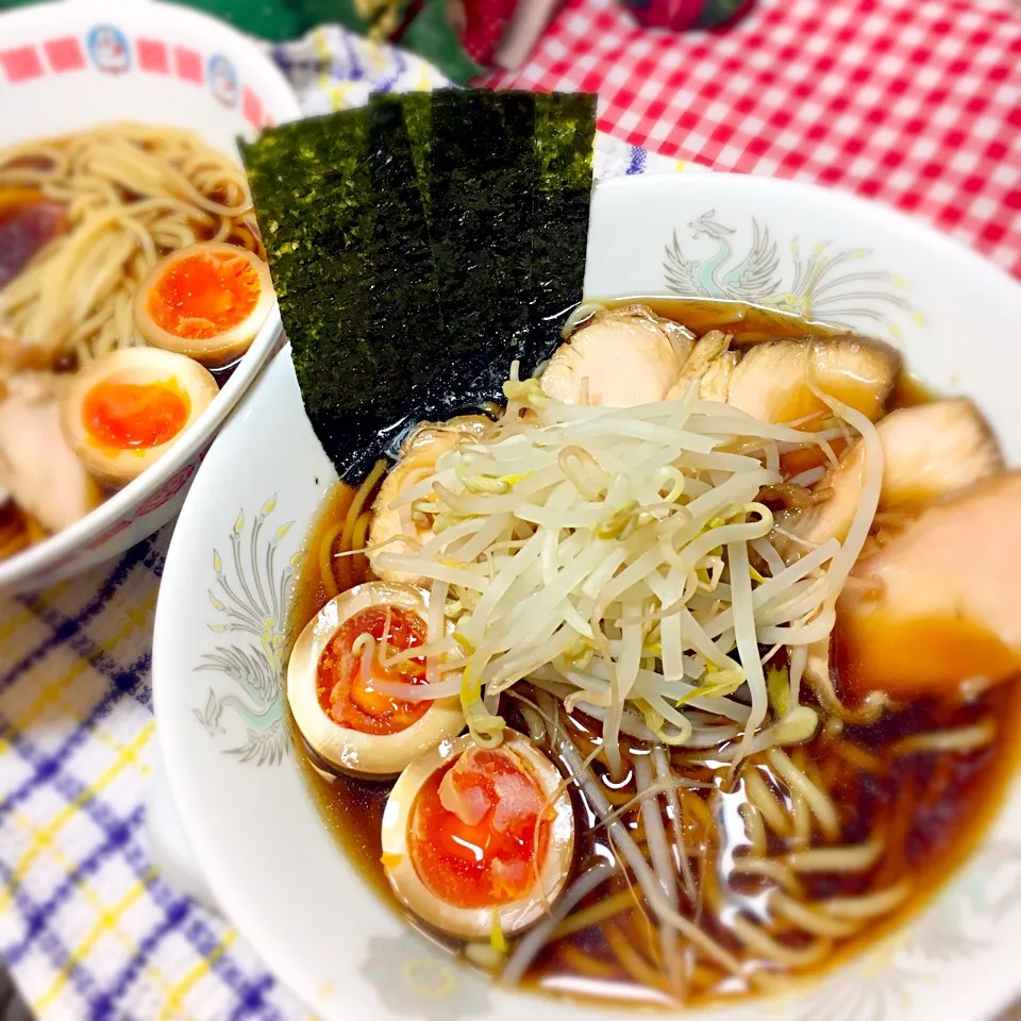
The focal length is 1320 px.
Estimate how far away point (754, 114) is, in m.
0.468
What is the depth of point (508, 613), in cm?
31.0
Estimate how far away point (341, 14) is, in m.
0.467
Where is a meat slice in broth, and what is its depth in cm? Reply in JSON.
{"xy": [906, 466], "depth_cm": 33.7}
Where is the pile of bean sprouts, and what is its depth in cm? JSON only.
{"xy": [625, 570], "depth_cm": 30.5}
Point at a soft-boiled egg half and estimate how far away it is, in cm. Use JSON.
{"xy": [479, 837], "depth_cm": 30.4}
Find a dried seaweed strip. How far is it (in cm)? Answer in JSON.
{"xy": [349, 273], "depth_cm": 34.4}
